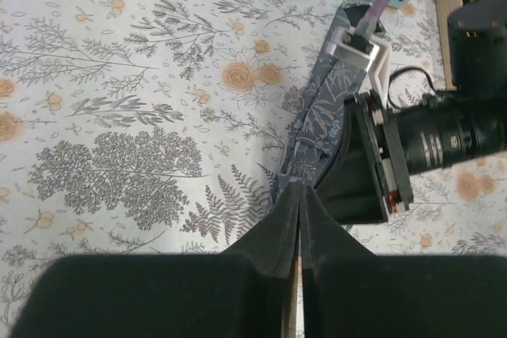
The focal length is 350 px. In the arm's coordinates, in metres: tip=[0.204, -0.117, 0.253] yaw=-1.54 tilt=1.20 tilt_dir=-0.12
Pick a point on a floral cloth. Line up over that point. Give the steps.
Floral cloth: at (142, 51)
Where the gripper would land: (219, 228)
Offset right in the picture: about -0.100 m
Offset up in the picture: about 0.191 m
Picture right, in the arm's axes = (cos(yaw), sin(yaw)) = (cos(-1.54), sin(-1.54)) = (0.031, -1.000)
Picture up, in the arm's axes = (-sin(yaw), cos(yaw)) = (1.000, 0.031)
Move = offset right * picture right + offset up * picture up = -0.100 * (0.031, -1.000) + 0.191 * (1.000, 0.031) = (0.188, 0.106) m
Goal = tip + move = (0.204, -0.117) + (0.188, 0.106) = (0.392, -0.011) m
Length of the move = sqrt(0.188^2 + 0.106^2) = 0.216 m
Lined up to begin with (within 0.02 m)? 0.216 >= 0.02, so no
